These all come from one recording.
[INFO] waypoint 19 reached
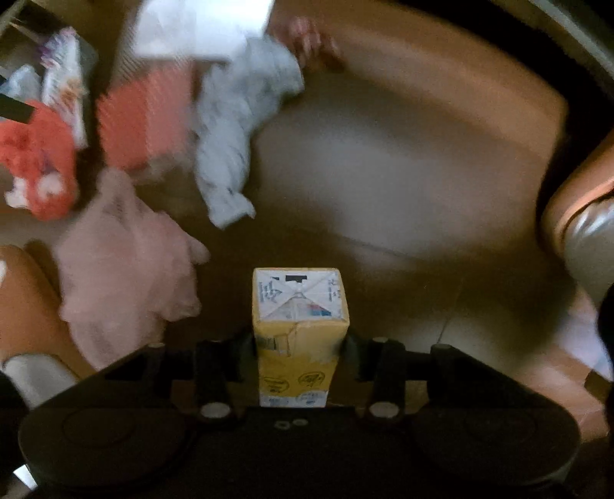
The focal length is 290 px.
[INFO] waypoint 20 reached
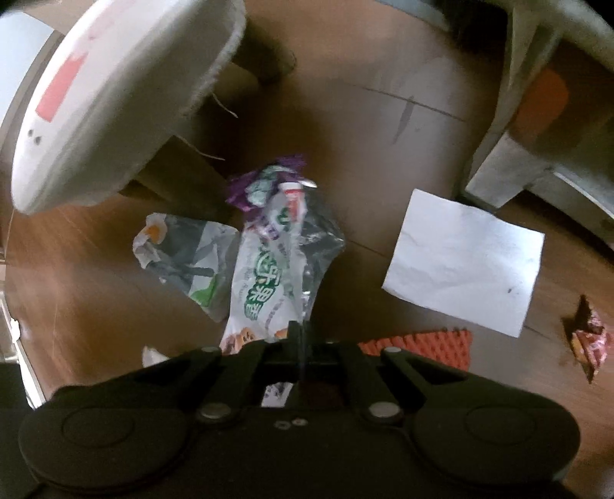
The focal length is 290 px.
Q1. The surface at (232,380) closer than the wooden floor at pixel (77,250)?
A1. Yes

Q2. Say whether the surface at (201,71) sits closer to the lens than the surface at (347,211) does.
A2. Yes

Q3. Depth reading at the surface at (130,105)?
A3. Roughly 120 millimetres

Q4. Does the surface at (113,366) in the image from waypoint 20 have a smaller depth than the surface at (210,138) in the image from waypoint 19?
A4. No

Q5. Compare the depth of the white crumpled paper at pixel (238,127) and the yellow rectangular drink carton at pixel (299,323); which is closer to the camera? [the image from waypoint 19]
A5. The yellow rectangular drink carton

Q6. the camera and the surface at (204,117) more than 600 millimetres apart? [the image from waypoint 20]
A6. No

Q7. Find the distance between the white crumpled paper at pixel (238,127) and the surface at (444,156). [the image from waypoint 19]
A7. Roughly 168 millimetres

